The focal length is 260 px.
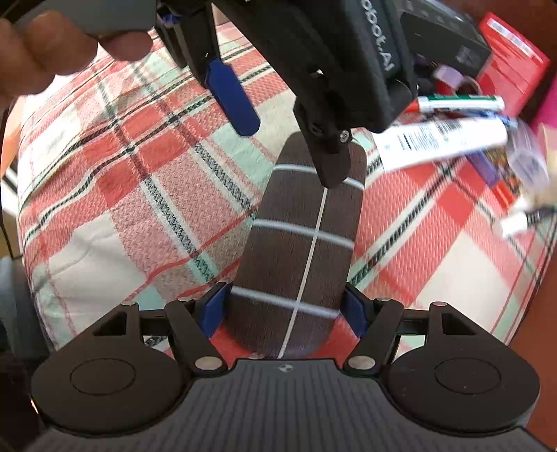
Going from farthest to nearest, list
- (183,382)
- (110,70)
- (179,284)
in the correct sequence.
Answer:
(110,70) > (179,284) > (183,382)

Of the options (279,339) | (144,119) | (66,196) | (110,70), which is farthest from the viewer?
(110,70)

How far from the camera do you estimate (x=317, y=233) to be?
14.0cm

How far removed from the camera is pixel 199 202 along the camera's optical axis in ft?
0.701

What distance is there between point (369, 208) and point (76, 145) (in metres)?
0.345

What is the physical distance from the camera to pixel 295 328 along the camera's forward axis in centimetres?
12.4

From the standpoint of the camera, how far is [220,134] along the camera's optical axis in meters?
0.243

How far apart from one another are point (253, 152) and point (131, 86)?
225 mm

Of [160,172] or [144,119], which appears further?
[144,119]

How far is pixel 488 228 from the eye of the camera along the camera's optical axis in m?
0.216

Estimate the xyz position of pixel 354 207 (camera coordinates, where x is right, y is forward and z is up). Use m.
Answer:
(0.043, 0.159, 0.010)

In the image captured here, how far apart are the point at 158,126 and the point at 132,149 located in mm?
39

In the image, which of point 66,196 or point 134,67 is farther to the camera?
point 134,67

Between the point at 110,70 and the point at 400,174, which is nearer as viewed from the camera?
the point at 400,174

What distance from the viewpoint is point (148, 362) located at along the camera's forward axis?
0.169 ft

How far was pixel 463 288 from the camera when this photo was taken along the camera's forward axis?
19.4 centimetres

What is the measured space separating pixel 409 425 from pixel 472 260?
232mm

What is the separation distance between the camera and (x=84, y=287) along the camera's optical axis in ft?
0.573

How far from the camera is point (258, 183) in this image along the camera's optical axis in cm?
22.1

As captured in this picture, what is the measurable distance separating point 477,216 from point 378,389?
255mm

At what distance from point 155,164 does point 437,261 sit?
0.280 meters

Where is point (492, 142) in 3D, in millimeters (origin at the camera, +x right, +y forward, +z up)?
(207, 189, 82)

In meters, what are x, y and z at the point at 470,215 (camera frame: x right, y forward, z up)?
(0.192, 0.220, 0.009)
